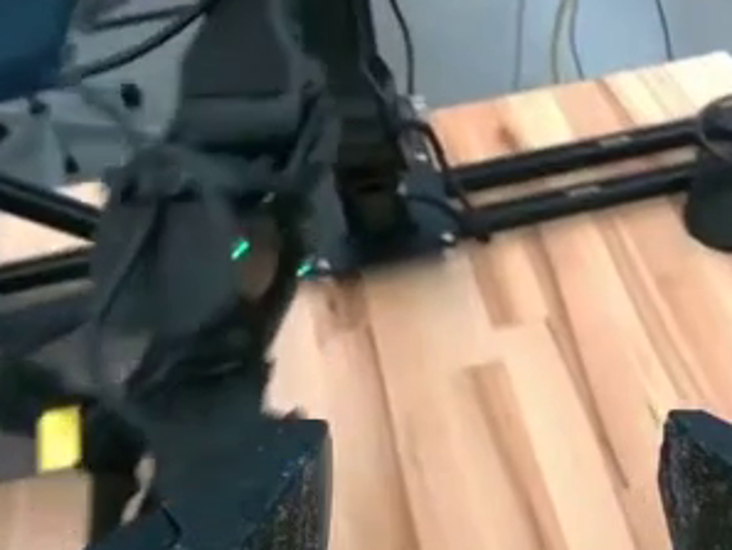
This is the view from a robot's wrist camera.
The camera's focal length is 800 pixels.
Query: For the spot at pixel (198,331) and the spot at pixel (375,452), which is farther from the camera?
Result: The spot at pixel (375,452)
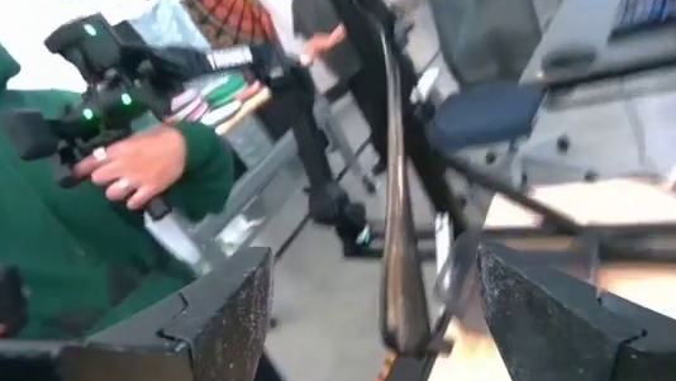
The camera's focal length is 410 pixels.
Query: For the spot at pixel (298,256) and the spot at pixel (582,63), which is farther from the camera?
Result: The spot at pixel (298,256)
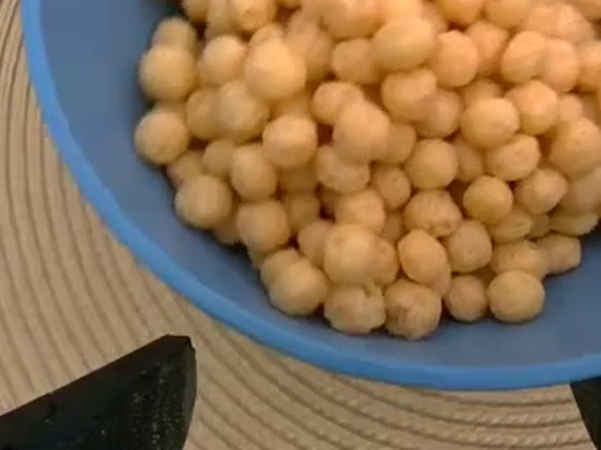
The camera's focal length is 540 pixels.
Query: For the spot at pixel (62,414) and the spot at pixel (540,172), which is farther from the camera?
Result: The spot at pixel (540,172)
